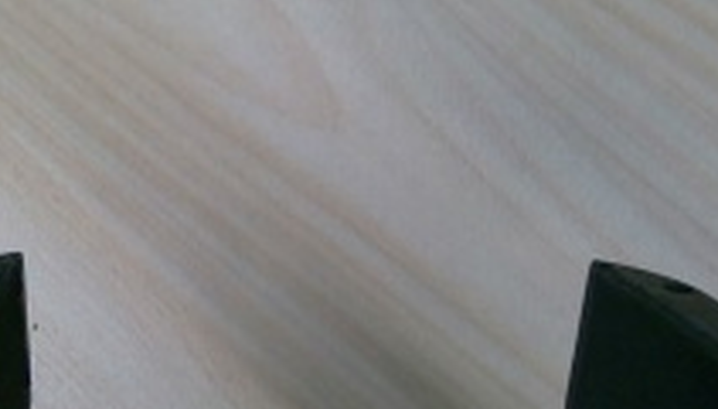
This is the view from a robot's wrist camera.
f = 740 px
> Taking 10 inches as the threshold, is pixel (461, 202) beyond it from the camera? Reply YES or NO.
NO
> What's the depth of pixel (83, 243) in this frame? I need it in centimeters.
It's about 15.4 centimeters away.
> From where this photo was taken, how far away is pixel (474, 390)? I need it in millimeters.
Approximately 151 millimeters.
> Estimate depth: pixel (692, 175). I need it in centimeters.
About 16.0 centimeters.
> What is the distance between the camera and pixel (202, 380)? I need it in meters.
Pixel (202, 380) sits about 0.149 meters away.
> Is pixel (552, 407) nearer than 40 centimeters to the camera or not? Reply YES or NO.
YES
